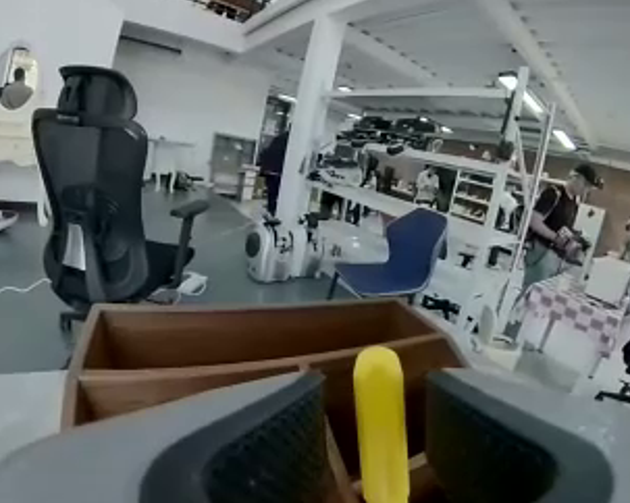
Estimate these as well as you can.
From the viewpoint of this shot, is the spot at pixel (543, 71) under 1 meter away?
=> no
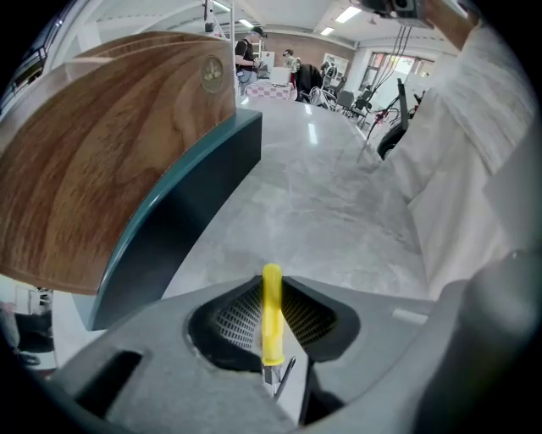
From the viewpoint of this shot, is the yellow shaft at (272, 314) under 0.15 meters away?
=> yes
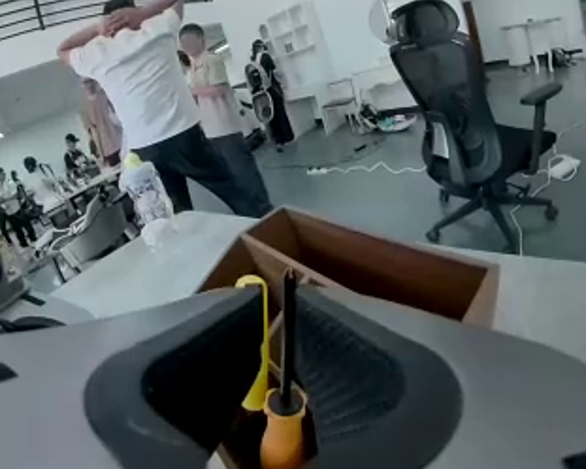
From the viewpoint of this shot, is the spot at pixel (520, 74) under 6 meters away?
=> yes
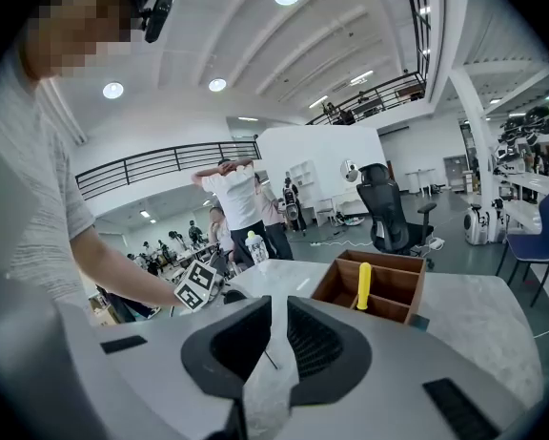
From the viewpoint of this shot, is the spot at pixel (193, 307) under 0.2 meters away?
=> no
